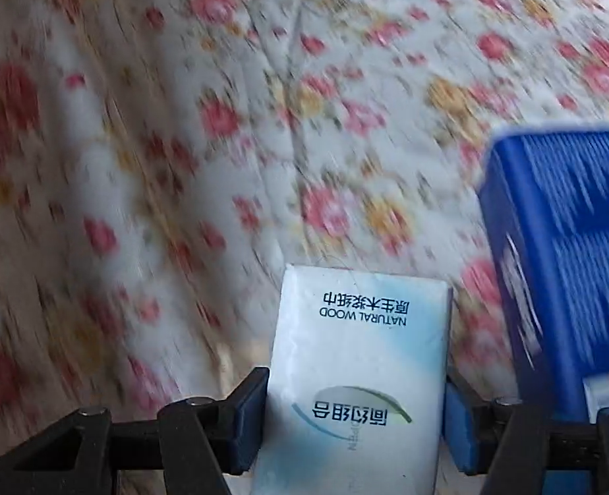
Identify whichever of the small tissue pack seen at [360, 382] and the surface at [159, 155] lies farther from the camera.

surface at [159, 155]

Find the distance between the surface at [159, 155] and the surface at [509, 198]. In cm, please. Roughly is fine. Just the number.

16

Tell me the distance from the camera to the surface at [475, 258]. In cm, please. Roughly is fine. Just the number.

22

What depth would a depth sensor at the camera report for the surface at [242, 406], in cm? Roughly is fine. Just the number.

11

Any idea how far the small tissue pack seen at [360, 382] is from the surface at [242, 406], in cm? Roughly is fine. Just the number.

3

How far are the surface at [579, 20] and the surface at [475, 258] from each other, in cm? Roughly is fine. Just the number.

21

